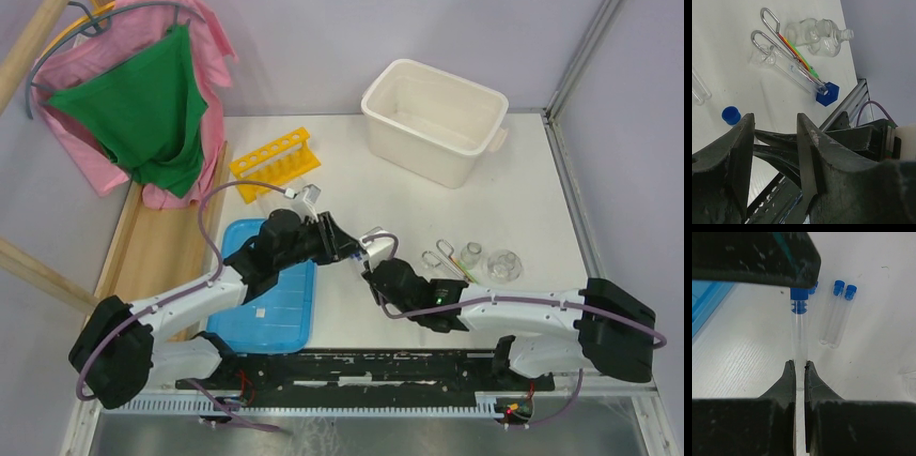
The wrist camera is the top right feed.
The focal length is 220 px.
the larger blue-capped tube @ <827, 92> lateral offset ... 109 millimeters right
